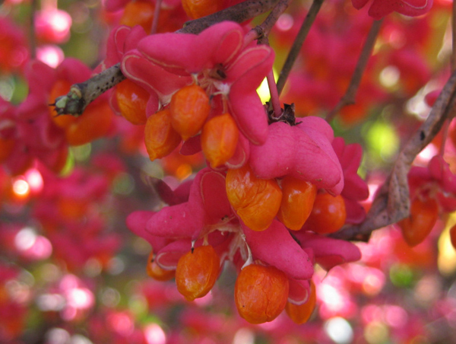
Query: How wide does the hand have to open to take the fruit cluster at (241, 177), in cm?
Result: 2.5 cm.
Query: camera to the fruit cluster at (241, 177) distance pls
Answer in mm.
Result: 69 mm.
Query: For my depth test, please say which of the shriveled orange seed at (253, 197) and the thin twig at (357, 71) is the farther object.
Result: The thin twig.
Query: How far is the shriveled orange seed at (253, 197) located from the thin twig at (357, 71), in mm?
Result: 49 mm.
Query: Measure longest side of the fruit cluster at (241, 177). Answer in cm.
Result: 3.8 cm.
